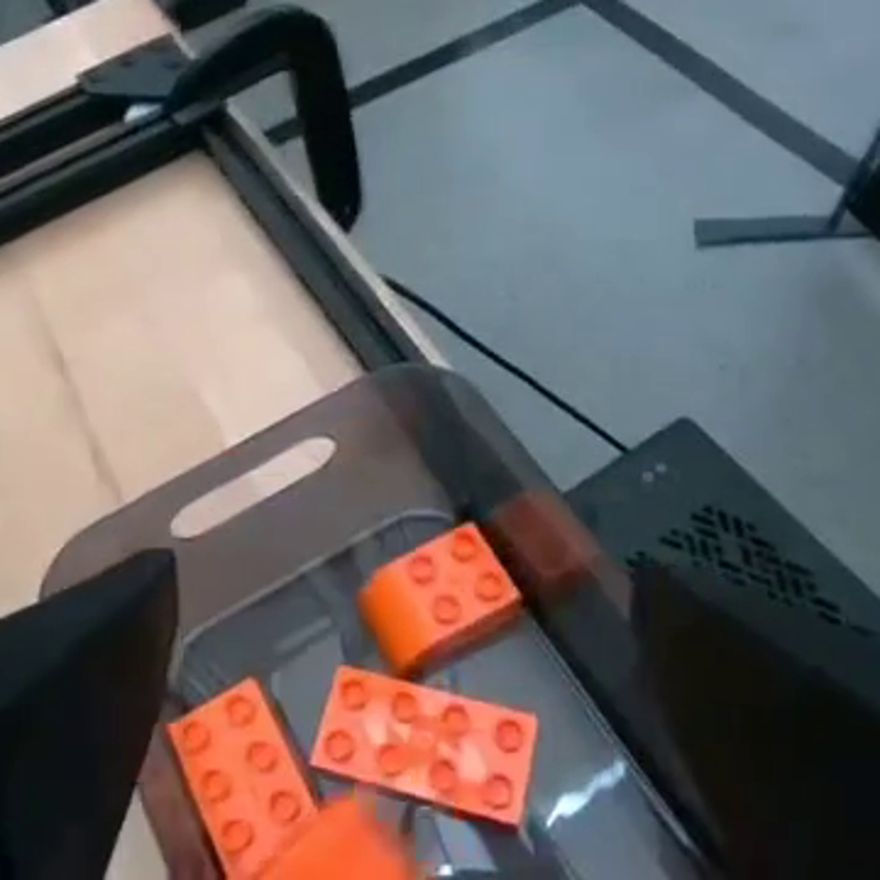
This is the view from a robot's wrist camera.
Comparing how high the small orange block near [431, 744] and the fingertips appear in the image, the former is lower.
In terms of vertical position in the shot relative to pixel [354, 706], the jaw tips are further up.
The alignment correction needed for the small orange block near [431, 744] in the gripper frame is 1.5 centimeters right and 11.0 centimeters down.
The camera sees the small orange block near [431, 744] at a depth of 23.4 centimeters.
